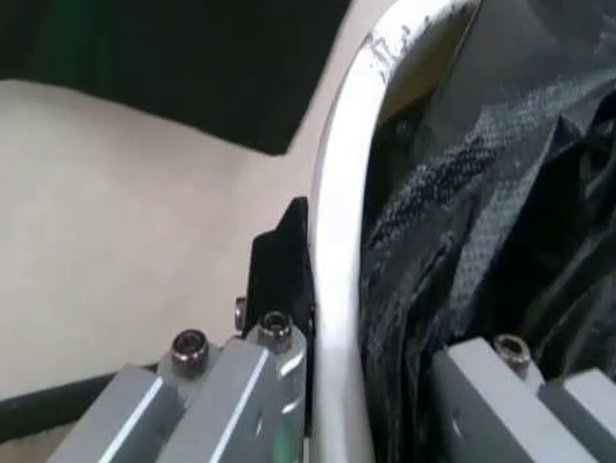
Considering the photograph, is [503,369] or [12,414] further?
[12,414]

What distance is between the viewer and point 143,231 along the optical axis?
422mm

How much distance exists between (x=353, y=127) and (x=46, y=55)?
0.248 m

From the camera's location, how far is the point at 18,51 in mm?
254

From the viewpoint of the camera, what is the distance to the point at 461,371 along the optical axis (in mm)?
77

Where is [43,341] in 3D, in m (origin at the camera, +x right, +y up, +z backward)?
(-0.274, -0.085, -0.421)

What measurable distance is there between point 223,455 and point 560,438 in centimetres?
5.0

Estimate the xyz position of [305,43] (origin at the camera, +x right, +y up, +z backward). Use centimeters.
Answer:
(-0.2, 11.3, -33.8)

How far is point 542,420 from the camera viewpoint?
0.068 m

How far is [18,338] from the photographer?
0.401 m

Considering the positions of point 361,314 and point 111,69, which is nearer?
point 361,314

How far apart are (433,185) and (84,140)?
0.312 m

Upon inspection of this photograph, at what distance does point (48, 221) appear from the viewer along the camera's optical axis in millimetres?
353

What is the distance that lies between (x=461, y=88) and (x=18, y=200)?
34.4cm

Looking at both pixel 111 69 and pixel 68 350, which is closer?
pixel 111 69

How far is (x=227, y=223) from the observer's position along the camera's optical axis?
493mm

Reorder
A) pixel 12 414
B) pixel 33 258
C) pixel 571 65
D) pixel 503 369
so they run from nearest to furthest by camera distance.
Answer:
pixel 503 369 < pixel 571 65 < pixel 33 258 < pixel 12 414

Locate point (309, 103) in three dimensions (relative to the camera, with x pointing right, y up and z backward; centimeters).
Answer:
(0.1, 8.4, -37.1)

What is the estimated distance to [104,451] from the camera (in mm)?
63

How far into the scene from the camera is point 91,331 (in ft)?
1.495

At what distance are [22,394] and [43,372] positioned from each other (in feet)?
0.097

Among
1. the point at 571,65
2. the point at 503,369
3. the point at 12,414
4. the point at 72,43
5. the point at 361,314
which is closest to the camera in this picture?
the point at 503,369

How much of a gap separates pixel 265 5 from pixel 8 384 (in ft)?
1.288
